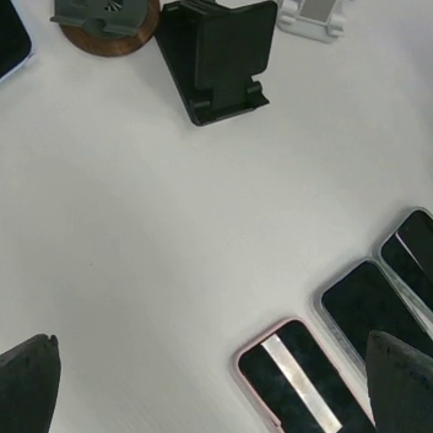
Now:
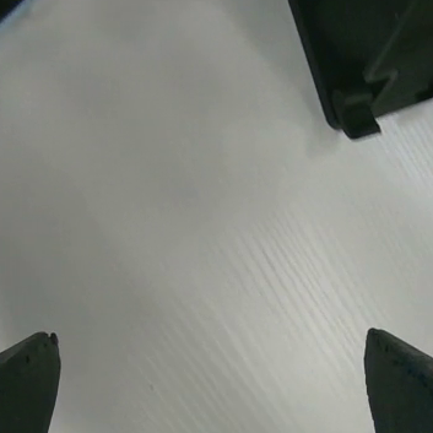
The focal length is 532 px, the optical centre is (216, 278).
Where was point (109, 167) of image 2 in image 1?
[68, 144]
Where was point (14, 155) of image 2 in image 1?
[17, 137]
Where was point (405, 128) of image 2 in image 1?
[237, 125]
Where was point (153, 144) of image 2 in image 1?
[93, 132]
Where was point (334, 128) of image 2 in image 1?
[194, 123]
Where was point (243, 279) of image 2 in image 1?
[145, 204]
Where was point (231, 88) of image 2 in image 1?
[135, 105]
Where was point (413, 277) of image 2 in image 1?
[252, 206]
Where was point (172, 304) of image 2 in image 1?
[104, 217]
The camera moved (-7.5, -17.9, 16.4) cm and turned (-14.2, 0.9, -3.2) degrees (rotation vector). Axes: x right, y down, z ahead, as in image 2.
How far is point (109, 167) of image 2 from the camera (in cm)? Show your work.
Same point in image 1: (68, 144)
Lens distortion: small
Corrected for the turn = (68, 144) rotated by (14.2, -0.9, 3.2) degrees = (55, -20)
Parallax in y = -20 - 167 = -187 px
Pixels from centre = -20 - 278 = -298 px
Depth = (focal length * move down - pixels from centre * move ahead) / parallax = (532 * (-17.9) - (-298) * 16.4) / (-187) = (-9522.8 - (-4887.2)) / (-187) = -4635.6 / (-187) = 24.8 cm
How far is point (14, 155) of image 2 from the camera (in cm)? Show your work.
Same point in image 1: (17, 137)
Lens distortion: small
Corrected for the turn = (17, 137) rotated by (14.2, -0.9, 3.2) degrees = (-2, -32)
Parallax in y = -32 - 155 = -187 px
Pixels from centre = -32 - 278 = -310 px
Depth = (focal length * move down - pixels from centre * move ahead) / parallax = (532 * (-17.9) - (-310) * 16.4) / (-187) = (-9522.8 - (-5084)) / (-187) = -4438.8 / (-187) = 23.7 cm
